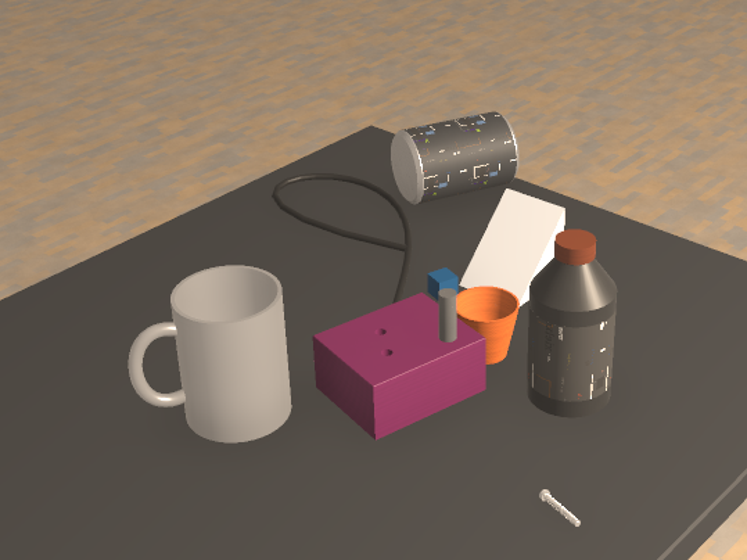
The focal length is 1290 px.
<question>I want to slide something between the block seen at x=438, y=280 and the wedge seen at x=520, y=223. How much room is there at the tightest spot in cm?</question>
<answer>1.0</answer>
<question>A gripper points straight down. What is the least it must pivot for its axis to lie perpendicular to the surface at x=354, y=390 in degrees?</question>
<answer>90</answer>
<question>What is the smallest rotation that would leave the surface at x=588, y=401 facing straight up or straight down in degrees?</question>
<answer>89</answer>
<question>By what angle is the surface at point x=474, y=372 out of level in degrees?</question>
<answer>90</answer>
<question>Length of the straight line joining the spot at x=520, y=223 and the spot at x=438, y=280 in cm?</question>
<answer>9.0</answer>
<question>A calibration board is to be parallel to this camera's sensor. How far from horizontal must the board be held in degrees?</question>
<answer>59</answer>
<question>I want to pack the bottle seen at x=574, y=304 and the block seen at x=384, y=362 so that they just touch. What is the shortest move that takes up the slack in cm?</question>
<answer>3.2</answer>
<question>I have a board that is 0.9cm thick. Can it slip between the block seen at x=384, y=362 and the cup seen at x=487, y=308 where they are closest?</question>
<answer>nope</answer>
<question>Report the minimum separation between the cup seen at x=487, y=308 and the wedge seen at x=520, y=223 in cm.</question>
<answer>5.3</answer>
